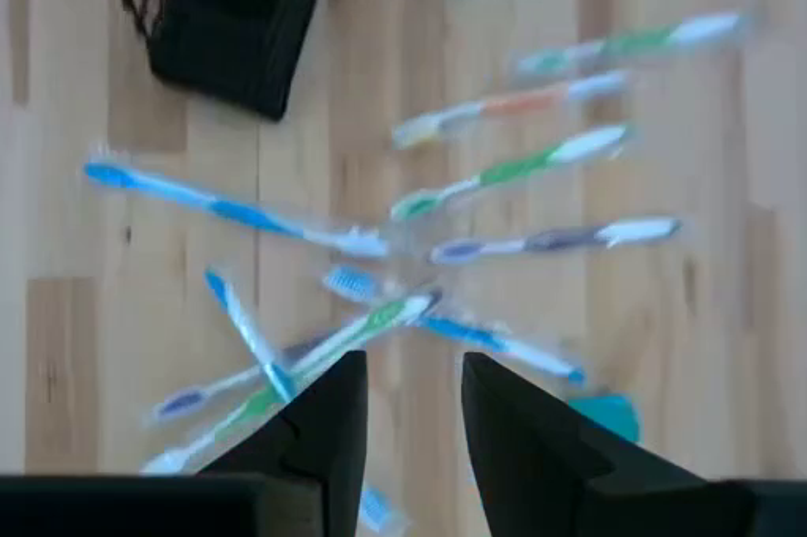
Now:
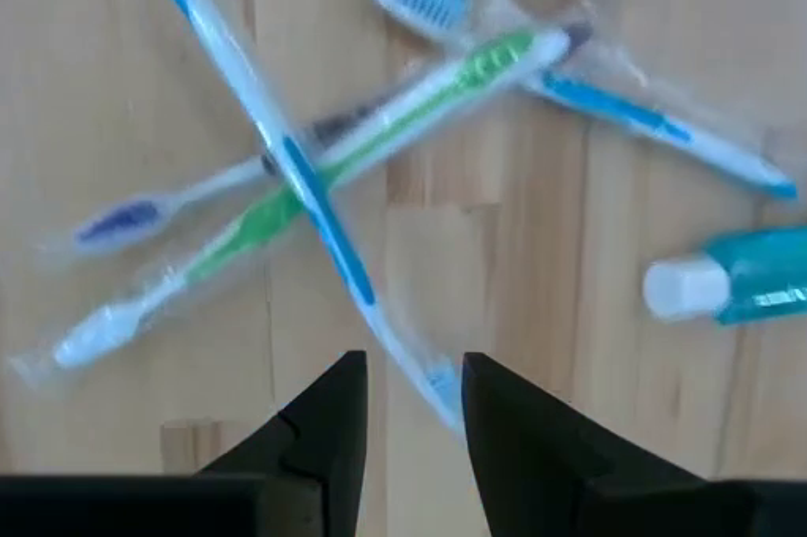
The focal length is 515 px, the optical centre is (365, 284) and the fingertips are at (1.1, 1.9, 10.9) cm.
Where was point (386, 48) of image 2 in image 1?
[331, 307]
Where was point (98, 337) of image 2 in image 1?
[161, 470]
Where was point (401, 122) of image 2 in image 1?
[338, 346]
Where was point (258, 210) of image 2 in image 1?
[256, 398]
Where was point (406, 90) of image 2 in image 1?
[341, 329]
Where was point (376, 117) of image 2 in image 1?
[323, 345]
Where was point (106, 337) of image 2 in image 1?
[165, 470]
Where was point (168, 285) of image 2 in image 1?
[204, 439]
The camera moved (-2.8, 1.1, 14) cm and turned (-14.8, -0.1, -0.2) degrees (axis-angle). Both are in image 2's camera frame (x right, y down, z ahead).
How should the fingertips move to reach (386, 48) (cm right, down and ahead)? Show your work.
Same point in image 1: (331, 307)
Lens distortion: small
With the camera's turn undone = (331, 307) rotated by (14.8, 0.1, 0.2) degrees = (331, 172)
Parallax in y = 172 - 48 = 124 px
Pixels from centre = 172 - 284 = -112 px
Depth = (focal length * move down - pixels from centre * move ahead) / parallax = (515 * 1.1 - (-112) * 14) / 124 = (566.5 - (-1568)) / 124 = 2134.5 / 124 = 17.2 cm
Right of the camera = (x - centre x) * depth / focal length = (386 - 365) * 17.2 / 515 = 0.7 cm
Down from the camera = (y - centre y) * depth / focal length = (48 - 284) * 17.2 / 515 = -7.9 cm
From the fingertips = (right, down, depth) - fingertips = (0.7, -7.9, 17.2) - (1.1, 1.9, 10.9) = (-0.4, -9.8, 6.3) cm
Between the fingers? no
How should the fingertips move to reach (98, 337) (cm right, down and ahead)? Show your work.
Same point in image 1: (161, 470)
Lens distortion: small
With the camera's turn undone = (161, 470) rotated by (14.8, 0.1, 0.2) degrees = (173, 329)
Parallax in x = 173 - 98 = 75 px
Pixels from centre = 173 - 365 = -192 px
Depth = (focal length * move right - pixels from centre * move ahead) / parallax = (515 * (-2.8) - (-192) * 14) / 75 = (-1442 - (-2688)) / 75 = 1246 / 75 = 16.6 cm
Right of the camera = (x - centre x) * depth / focal length = (98 - 365) * 16.6 / 515 = -8.6 cm
Down from the camera = (y - centre y) * depth / focal length = (337 - 284) * 16.6 / 515 = 1.7 cm
From the fingertips = (right, down, depth) - fingertips = (-8.6, 1.7, 16.6) - (1.1, 1.9, 10.9) = (-9.7, -0.2, 5.7) cm
Between the fingers? no
